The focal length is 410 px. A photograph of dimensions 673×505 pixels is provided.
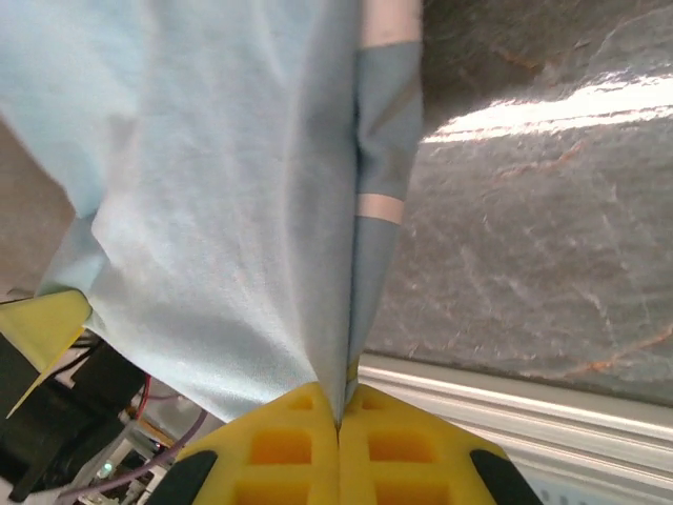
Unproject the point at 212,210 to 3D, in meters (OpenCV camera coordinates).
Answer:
(-0.052, -0.015, 0.167)

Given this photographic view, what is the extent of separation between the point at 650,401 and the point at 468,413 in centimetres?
9.3

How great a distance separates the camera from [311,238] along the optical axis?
0.090 m

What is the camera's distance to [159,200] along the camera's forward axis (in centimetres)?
17.7

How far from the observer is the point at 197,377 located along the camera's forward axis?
0.178 meters

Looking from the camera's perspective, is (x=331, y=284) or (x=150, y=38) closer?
(x=331, y=284)

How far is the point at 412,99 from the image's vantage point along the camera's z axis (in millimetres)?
101

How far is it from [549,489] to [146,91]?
31.5cm

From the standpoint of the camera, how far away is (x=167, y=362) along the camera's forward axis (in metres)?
0.186

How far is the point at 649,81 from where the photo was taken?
9.5cm

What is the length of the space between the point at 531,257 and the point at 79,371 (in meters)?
0.426

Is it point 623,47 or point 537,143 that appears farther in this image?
point 537,143

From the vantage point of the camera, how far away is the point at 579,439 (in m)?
0.207

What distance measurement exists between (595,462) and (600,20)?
21.9 cm

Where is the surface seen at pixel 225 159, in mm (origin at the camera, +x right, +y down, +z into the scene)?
(-44, -34, 157)

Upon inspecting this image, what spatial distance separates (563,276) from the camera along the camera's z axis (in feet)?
0.473

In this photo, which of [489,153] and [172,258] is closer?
[489,153]

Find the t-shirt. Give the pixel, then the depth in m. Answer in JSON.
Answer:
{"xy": [222, 178], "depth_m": 0.160}
